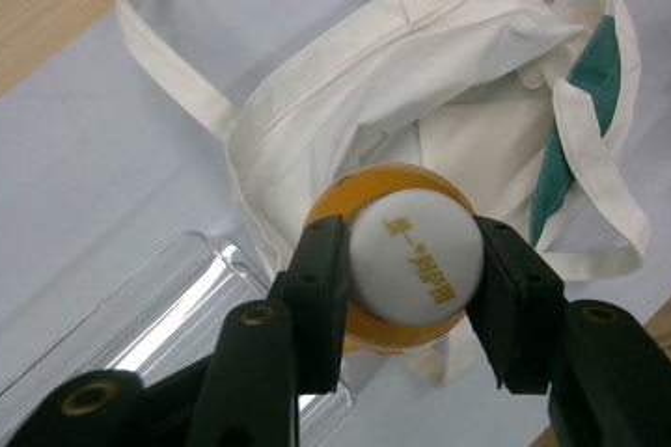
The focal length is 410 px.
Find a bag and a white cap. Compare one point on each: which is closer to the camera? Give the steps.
Bag: at (483, 54), depth ≈ 26.4 cm
White cap: at (414, 250), depth ≈ 9.1 cm
Compare the depths: 9.1 < 26.4
Answer: white cap
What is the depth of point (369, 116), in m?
0.247
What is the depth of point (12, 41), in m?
0.314
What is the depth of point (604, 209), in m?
0.264
